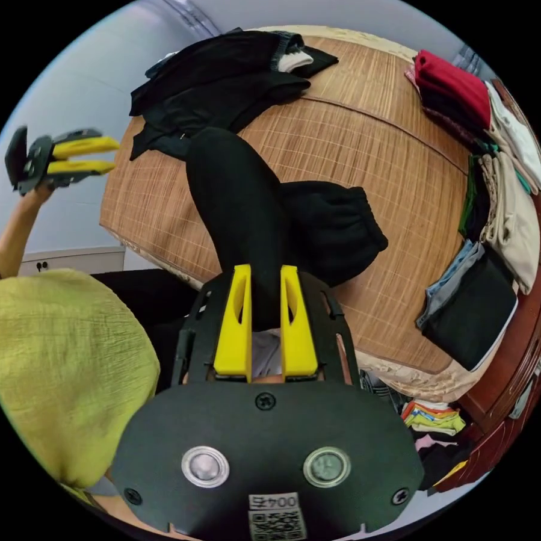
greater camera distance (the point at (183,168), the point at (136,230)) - the point at (136,230)
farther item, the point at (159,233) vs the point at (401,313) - the point at (159,233)
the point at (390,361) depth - 35.5 centimetres
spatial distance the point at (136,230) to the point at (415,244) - 95.5 centimetres
